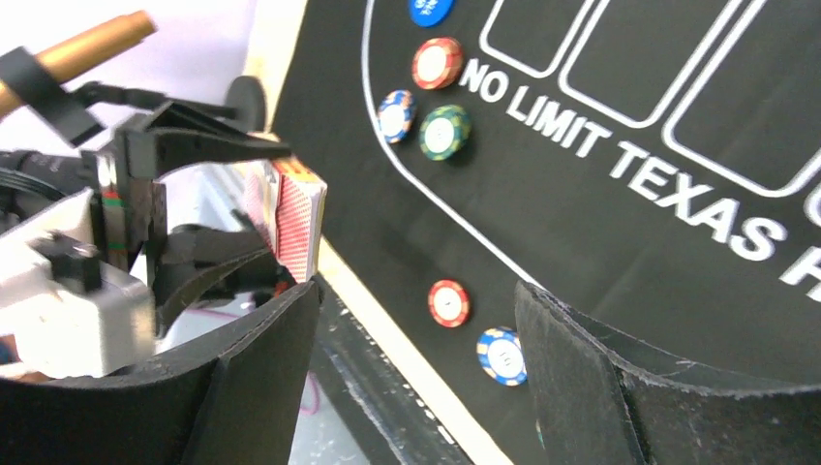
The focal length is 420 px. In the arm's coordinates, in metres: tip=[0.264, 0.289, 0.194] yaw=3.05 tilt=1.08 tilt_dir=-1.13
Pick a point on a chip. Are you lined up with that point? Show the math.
Chip: pixel (497, 346)
Going straight down, the gripper lands at: (599, 287)
Error right in the image: about -0.072 m
Error up in the image: about -0.046 m
Image right, in the arm's axes = (cos(yaw), sin(yaw)) = (cos(3.05), sin(3.05)) = (-0.996, 0.091)
Image up, in the arm's axes = (-sin(yaw), cos(yaw)) = (-0.091, -0.996)
Move = error right * image right + error up * image up = -0.072 * (-0.996, 0.091) + (-0.046) * (-0.091, -0.996) = (0.076, 0.039) m
Goal = tip + move = (0.264, 0.289) + (0.076, 0.039) = (0.340, 0.328) m
Length of the move = sqrt(0.076^2 + 0.039^2) = 0.085 m
Lined up (within 0.02 m)? 0.085 >= 0.02, so no
